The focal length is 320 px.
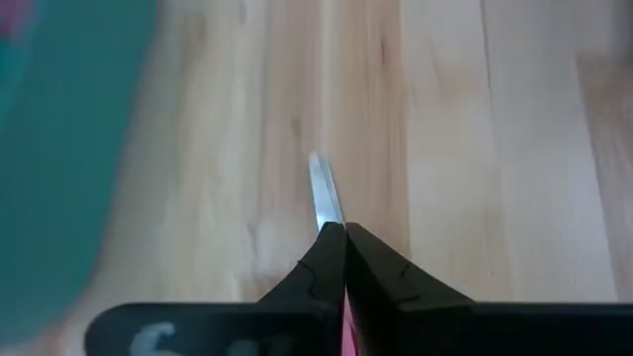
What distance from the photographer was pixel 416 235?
0.504 ft

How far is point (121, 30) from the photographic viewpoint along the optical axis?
0.165 meters

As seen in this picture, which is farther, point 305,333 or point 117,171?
point 117,171

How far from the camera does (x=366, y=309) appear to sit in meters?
0.078

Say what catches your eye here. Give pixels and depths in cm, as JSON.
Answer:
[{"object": "silver blade", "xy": [323, 193], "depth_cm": 16.4}]

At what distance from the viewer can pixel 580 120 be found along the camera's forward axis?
0.155 meters

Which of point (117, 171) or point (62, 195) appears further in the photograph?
point (117, 171)

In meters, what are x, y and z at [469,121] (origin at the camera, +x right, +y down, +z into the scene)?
(0.077, -0.031, 0.163)

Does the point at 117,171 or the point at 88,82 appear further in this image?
the point at 117,171

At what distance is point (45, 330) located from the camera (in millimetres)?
166

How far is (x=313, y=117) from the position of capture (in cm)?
17.4

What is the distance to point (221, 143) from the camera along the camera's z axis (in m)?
0.177

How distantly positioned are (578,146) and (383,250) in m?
0.134

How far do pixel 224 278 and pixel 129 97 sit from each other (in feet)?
0.378

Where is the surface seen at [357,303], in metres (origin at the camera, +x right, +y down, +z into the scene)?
(0.011, 0.033, 0.087)

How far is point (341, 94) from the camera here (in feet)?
0.574

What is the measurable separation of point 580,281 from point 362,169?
0.357 feet

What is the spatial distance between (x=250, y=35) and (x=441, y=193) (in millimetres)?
141
